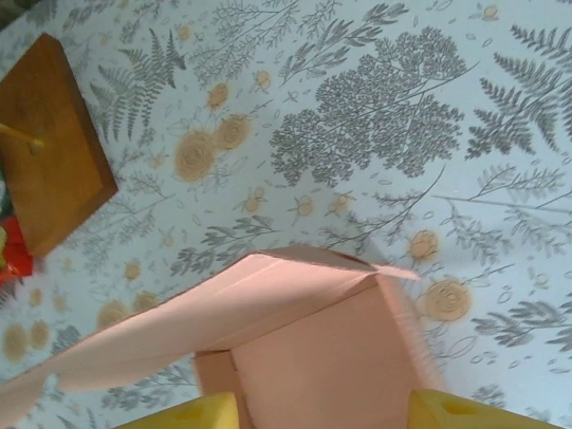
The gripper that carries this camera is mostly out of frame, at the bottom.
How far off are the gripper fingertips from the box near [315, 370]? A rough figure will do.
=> 21 centimetres
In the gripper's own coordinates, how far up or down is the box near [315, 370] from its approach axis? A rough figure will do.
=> 13 centimetres down
